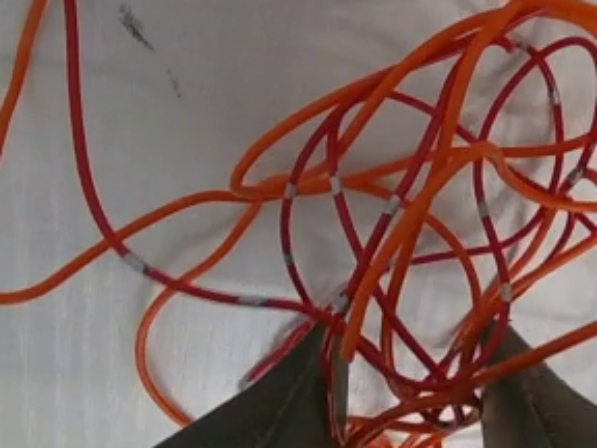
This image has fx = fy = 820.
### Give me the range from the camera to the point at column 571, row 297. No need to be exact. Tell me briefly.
Roughly 162 mm from the viewpoint.

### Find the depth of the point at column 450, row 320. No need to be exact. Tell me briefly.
Looks like 161 mm.

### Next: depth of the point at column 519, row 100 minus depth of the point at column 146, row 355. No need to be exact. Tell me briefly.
Estimated -29 mm.

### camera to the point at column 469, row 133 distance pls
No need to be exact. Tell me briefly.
I'd say 141 mm.

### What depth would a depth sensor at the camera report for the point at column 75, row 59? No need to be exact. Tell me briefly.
Roughly 138 mm.

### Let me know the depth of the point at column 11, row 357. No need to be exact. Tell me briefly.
About 170 mm.

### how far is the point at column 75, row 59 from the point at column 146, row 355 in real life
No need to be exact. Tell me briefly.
Somewhere around 62 mm.

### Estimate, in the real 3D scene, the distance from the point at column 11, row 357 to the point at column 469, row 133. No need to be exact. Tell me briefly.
Roughly 101 mm.

